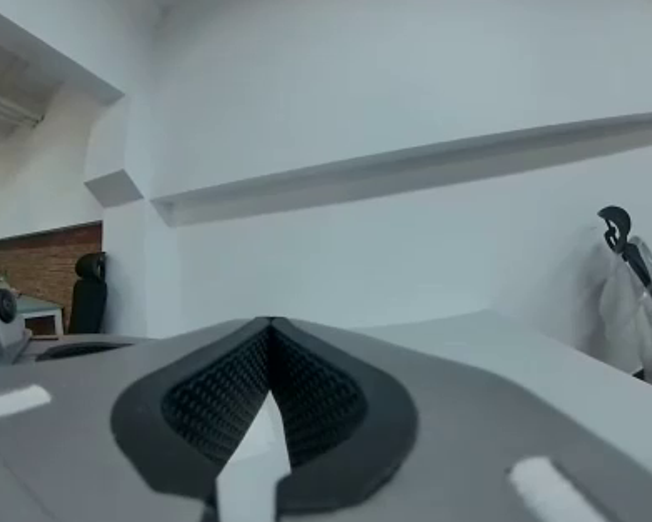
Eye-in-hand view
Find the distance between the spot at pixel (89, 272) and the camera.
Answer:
Approximately 1150 mm.
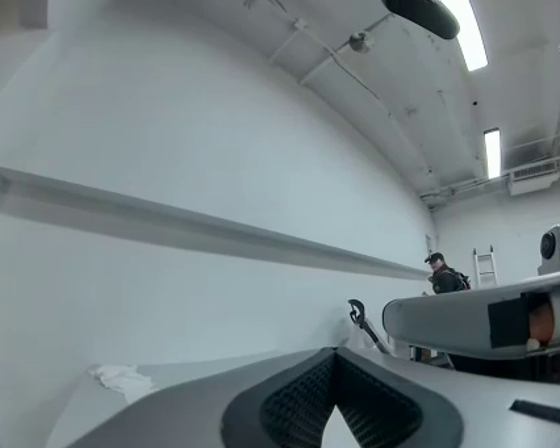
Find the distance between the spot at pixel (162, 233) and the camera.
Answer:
Approximately 1031 mm.
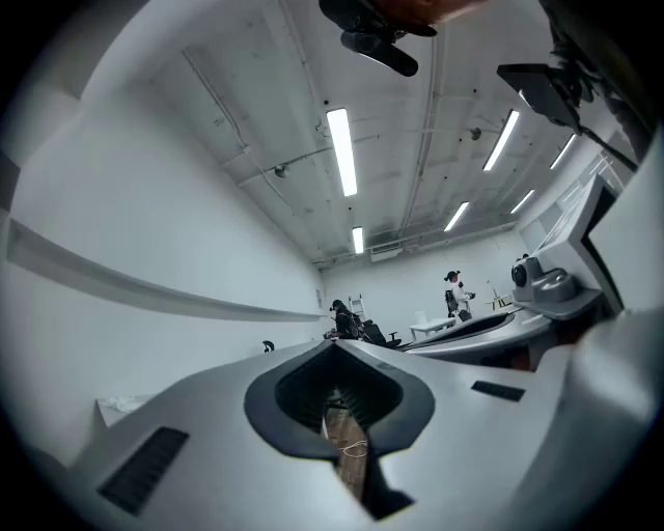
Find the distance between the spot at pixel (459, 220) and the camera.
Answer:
Approximately 4424 mm.
